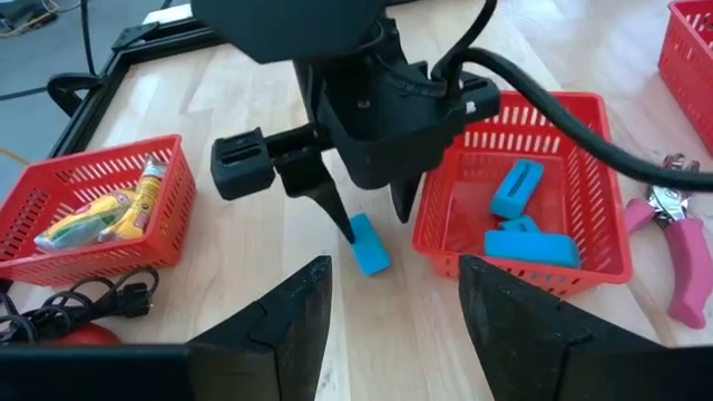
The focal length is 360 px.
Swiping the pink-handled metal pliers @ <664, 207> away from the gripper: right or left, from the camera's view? Right.
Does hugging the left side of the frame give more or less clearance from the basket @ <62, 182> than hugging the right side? Less.
